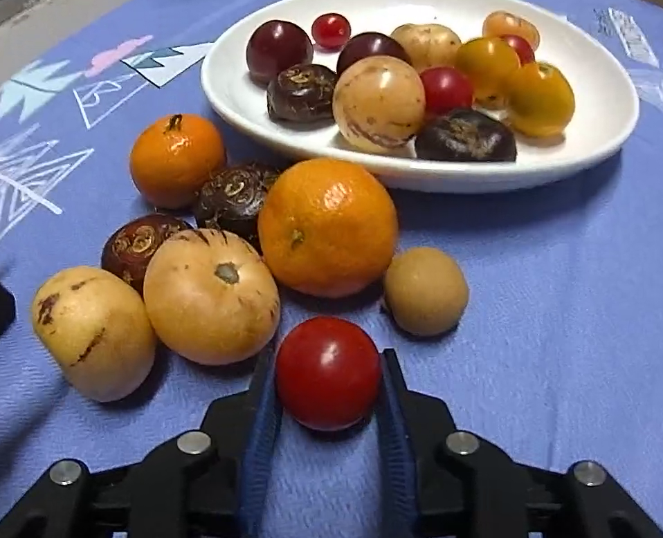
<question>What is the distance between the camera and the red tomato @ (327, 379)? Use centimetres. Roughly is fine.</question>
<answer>Around 10 cm.</answer>
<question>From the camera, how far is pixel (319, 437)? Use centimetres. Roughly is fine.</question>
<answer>Around 12 cm.</answer>
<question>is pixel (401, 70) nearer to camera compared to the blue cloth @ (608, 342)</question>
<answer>No.</answer>
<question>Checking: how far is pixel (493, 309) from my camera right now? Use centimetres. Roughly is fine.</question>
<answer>Around 15 cm.</answer>
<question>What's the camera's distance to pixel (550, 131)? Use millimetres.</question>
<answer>Around 180 mm.</answer>
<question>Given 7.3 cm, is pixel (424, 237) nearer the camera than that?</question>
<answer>No.</answer>
